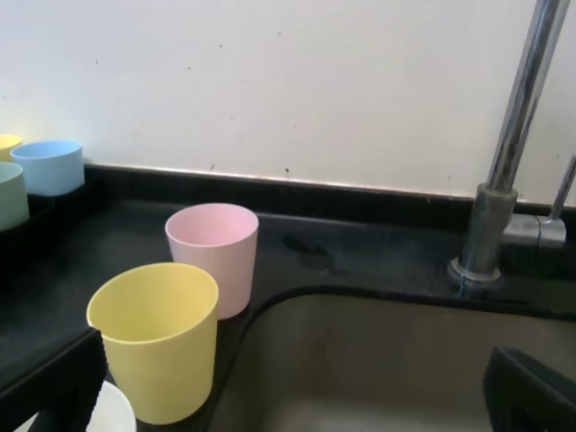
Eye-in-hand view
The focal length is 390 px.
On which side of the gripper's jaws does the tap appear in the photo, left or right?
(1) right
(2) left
(1)
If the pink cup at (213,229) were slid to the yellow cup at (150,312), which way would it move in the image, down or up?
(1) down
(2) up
(1)
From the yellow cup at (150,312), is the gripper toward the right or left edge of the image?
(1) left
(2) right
(2)
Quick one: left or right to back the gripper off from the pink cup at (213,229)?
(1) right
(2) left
(1)
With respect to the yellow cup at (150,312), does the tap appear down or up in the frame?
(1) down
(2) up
(2)
